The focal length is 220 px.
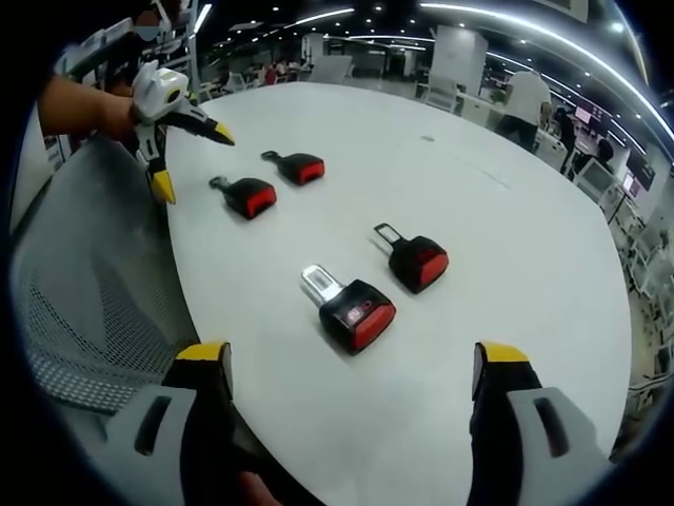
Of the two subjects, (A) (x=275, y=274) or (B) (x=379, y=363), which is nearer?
(B) (x=379, y=363)

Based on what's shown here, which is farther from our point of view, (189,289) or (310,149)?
(310,149)

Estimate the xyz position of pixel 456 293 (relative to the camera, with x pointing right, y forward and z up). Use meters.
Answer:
(0.126, 0.223, -0.045)

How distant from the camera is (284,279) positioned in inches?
8.78

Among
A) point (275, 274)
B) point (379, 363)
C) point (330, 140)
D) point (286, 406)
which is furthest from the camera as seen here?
point (330, 140)

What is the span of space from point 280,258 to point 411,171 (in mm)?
325

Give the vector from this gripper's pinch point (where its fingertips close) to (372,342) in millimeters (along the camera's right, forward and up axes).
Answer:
(21, 55, -15)

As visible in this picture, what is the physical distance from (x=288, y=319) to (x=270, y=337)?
24 mm

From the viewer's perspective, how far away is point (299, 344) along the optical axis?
178 mm

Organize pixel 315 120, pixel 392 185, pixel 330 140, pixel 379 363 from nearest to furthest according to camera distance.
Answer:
pixel 379 363 < pixel 392 185 < pixel 330 140 < pixel 315 120

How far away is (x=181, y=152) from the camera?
0.46m

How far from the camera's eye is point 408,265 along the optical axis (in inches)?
8.44

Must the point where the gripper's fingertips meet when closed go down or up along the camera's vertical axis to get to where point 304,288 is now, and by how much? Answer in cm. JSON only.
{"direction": "up", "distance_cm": 2.7}

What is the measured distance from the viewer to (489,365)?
0.254ft

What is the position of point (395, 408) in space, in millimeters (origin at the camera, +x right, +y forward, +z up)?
(42, 143, -123)

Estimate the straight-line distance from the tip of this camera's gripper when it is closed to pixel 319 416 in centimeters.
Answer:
6.8

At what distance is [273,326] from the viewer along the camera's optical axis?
0.19 m

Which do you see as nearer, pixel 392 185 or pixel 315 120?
pixel 392 185

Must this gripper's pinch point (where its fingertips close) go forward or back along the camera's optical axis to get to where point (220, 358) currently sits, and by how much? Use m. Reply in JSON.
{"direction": "back", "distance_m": 0.038}

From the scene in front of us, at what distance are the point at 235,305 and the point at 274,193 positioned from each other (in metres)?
0.17

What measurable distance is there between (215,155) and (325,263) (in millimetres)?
409

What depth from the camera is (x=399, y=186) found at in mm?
372

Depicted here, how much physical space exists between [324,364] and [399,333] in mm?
73

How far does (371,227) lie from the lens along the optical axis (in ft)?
0.94

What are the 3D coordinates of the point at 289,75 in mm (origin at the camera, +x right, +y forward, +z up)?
(-1042, 3201, 3422)

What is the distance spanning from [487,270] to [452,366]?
14.6 centimetres

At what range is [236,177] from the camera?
35.6cm
